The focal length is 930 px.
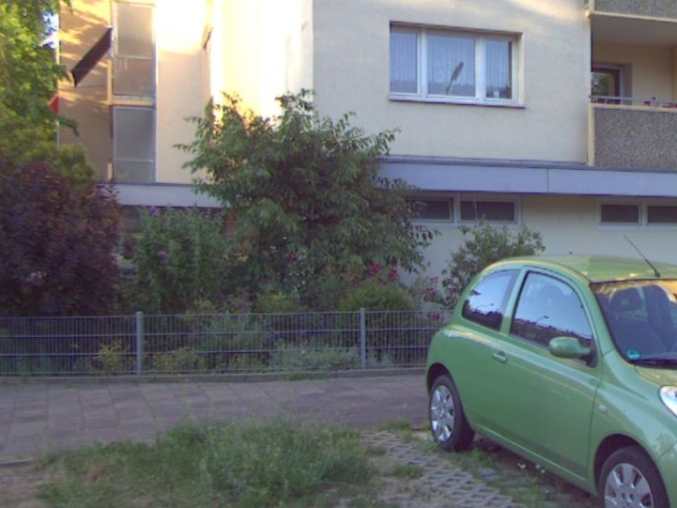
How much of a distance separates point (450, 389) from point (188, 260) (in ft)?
19.0

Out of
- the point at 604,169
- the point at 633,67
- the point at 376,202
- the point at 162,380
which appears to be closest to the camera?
the point at 162,380

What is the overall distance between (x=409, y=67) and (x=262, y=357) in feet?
22.0

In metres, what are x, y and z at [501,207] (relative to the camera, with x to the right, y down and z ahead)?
(2.88, -0.80, 16.10)

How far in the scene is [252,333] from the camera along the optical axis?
11.4 meters

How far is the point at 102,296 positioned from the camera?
38.6ft

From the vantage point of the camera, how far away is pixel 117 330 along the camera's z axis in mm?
13280

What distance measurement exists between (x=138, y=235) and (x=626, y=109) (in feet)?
29.0

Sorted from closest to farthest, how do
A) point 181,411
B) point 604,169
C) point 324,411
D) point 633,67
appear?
point 181,411
point 324,411
point 604,169
point 633,67

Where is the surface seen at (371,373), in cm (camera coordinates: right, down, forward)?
(39, 130, 1057)

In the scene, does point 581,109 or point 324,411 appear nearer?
point 324,411

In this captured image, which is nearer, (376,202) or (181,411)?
(181,411)

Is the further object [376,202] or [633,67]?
[633,67]

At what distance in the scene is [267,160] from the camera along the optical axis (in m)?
13.2

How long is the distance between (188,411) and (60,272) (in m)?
3.28

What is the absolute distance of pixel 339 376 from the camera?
34.1 ft

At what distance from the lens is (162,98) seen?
2553 cm

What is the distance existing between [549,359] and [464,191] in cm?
1032

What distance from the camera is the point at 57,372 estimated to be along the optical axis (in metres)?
11.3

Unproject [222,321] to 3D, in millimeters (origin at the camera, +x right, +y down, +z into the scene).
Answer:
(-1367, 788, 11431)

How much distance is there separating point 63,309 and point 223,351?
1998 millimetres

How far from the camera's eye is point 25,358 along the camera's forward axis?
12968 mm

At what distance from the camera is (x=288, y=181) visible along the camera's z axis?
13.5 m
